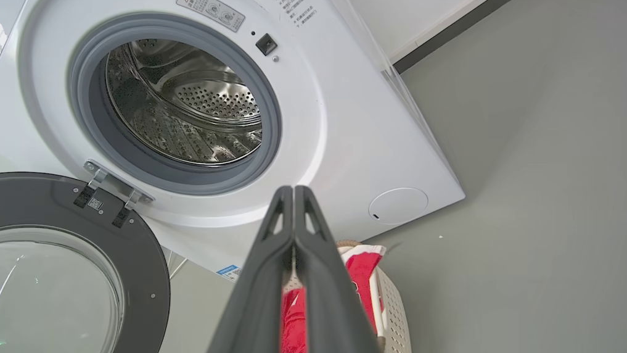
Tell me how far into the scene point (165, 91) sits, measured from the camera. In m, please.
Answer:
The camera is 0.849 m from point (165, 91).
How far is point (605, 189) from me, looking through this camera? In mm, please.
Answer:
504 mm, roughly.
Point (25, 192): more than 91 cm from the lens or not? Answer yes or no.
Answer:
No
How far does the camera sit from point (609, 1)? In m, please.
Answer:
It's roughly 0.696 m from the lens.
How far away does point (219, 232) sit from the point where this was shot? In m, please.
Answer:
Roughly 0.664 m from the viewpoint.
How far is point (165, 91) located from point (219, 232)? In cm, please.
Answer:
Roughly 47.0 cm in a straight line.
